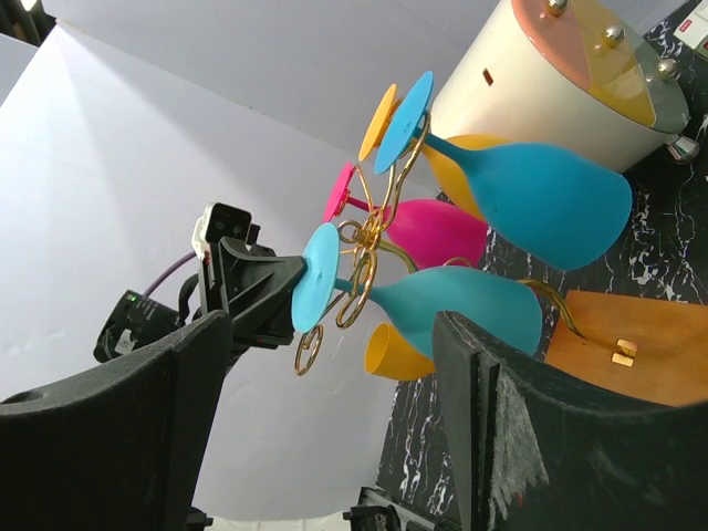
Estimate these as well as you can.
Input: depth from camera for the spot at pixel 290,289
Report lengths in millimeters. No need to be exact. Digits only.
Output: 317
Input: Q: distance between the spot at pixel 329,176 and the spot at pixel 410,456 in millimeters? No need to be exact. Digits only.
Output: 648
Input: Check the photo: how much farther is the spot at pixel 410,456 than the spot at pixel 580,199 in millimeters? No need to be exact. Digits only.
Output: 501
